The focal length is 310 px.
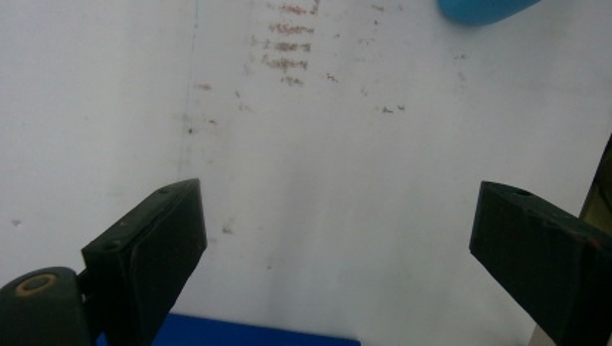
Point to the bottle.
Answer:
[484,7]

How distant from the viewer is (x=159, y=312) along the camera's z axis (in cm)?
6.9

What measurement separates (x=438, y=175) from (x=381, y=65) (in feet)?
0.289

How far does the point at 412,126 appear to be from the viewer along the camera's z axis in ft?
0.721

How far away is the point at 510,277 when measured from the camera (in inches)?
3.05

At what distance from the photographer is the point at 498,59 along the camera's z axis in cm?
21.2

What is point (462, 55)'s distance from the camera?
0.694 feet

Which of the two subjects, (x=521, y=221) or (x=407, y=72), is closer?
(x=521, y=221)

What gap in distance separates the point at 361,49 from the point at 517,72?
109 millimetres

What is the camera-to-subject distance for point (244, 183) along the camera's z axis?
0.226 metres

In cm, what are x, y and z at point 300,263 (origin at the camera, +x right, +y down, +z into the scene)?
(-0.4, 6.8, 23.9)

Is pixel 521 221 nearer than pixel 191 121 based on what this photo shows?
Yes

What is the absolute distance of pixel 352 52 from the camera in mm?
210

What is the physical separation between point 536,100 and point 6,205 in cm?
38.8

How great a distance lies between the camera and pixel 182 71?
21.1 cm

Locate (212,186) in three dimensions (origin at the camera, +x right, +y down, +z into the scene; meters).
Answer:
(-0.067, 0.010, 0.226)

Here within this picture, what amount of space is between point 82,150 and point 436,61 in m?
0.254
